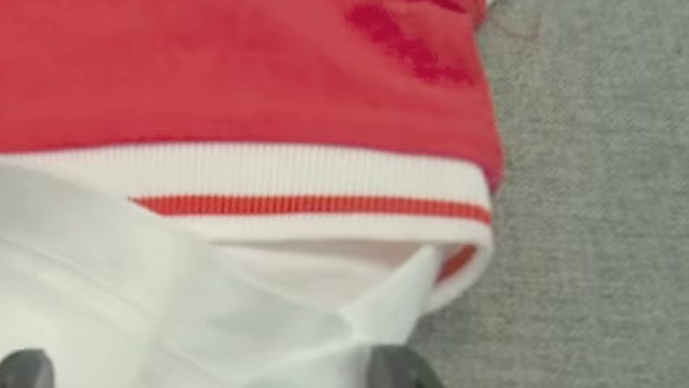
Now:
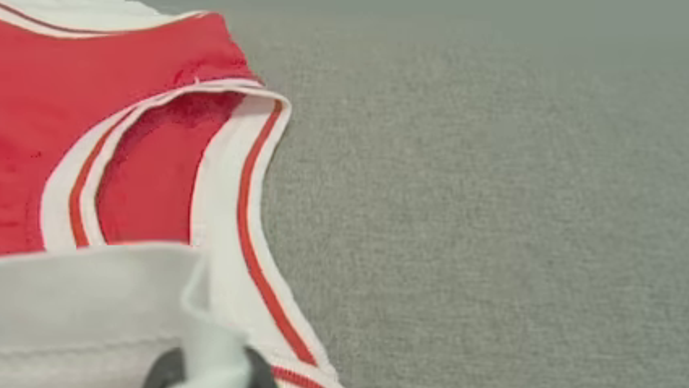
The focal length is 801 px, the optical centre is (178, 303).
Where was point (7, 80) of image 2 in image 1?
out of view
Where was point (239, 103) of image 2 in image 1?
out of view
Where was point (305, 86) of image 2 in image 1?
out of view
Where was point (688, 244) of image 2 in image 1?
out of view
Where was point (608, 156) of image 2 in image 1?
out of view
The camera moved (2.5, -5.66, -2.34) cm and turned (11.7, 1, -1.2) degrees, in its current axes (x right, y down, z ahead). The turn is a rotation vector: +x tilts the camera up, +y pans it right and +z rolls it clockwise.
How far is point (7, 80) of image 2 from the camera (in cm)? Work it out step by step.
In image 1: out of view, so can't triangulate
Estimated depth ~ 29.1 cm
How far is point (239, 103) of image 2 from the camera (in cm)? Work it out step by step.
In image 1: out of view, so can't triangulate
Estimated depth ~ 29.6 cm
